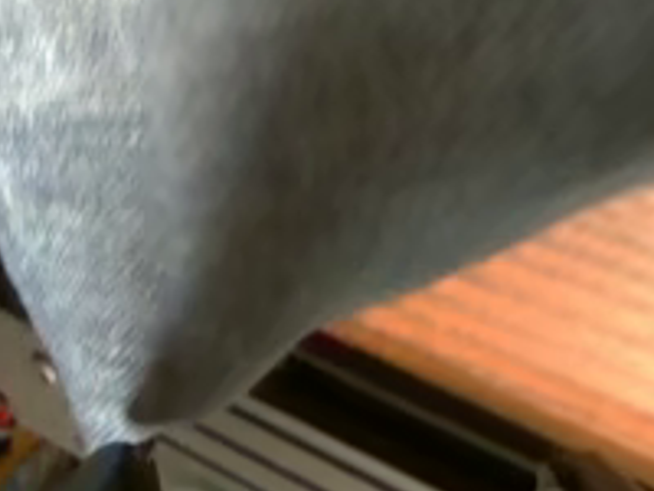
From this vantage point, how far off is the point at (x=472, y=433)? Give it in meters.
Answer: I'd estimate 0.211 m.
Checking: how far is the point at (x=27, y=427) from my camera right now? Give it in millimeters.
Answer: 291 mm or so.
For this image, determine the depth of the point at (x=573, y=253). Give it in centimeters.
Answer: Approximately 15.9 cm.
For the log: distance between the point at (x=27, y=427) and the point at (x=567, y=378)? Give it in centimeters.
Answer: Estimated: 16.1 cm.
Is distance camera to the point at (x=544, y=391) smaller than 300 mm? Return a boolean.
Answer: true
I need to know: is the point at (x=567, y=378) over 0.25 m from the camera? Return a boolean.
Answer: false
